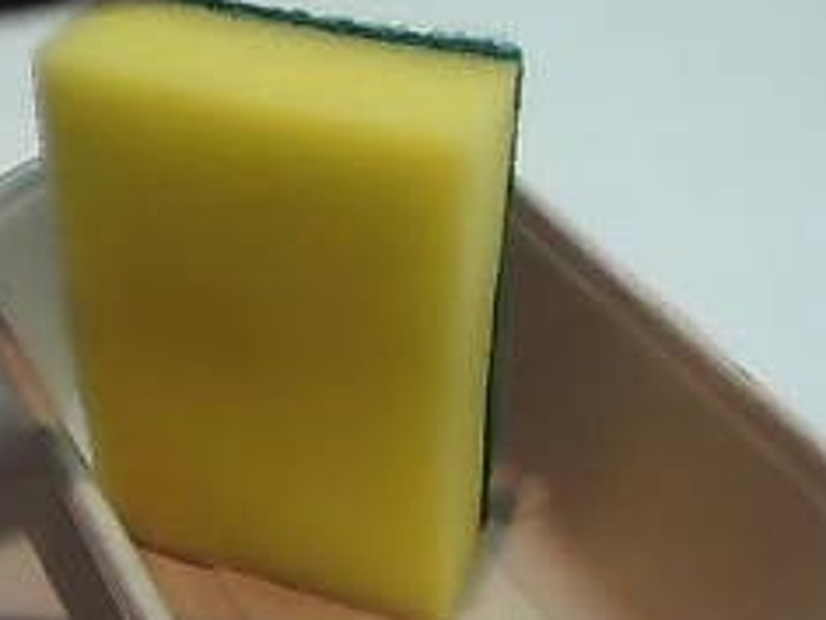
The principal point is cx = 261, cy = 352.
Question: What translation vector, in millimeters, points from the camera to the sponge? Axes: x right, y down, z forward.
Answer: [2, -25, 236]

